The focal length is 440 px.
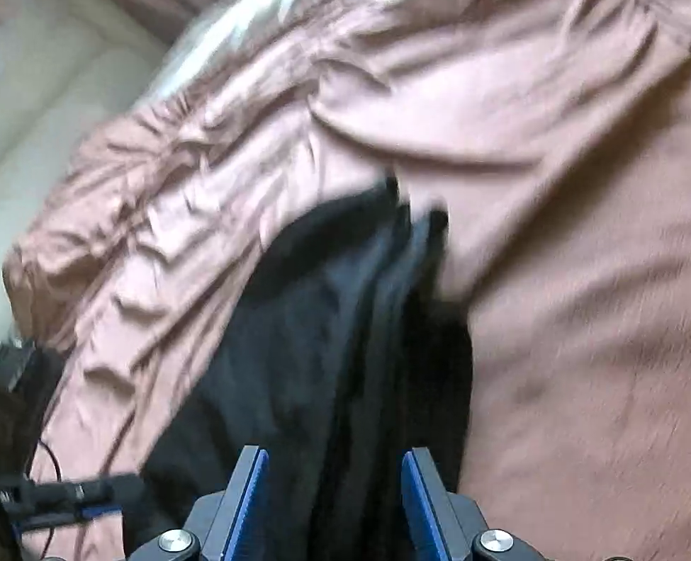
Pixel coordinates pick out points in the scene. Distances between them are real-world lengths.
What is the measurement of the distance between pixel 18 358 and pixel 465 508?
0.783m

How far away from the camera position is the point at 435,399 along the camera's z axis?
0.168 metres

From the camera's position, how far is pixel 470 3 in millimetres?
291

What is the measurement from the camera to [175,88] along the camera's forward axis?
894 millimetres

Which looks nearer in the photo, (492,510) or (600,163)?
(492,510)

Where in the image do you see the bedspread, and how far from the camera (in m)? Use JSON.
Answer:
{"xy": [659, 296], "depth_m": 0.137}

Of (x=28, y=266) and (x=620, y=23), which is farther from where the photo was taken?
(x=28, y=266)

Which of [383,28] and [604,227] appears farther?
[383,28]

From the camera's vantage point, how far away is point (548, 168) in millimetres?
191

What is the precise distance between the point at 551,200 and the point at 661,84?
10.2 centimetres

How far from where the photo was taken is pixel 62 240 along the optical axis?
0.748m

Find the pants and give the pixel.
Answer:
(340, 353)

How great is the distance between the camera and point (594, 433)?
131 millimetres

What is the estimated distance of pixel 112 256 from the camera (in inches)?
27.98

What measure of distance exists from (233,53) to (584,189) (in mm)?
805

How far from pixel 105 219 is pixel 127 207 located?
62 mm

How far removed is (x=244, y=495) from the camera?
3.52 inches

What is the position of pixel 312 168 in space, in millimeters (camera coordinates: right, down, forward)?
(-28, -100, 380)

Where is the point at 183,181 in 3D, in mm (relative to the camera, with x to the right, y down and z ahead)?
(-244, -157, 628)
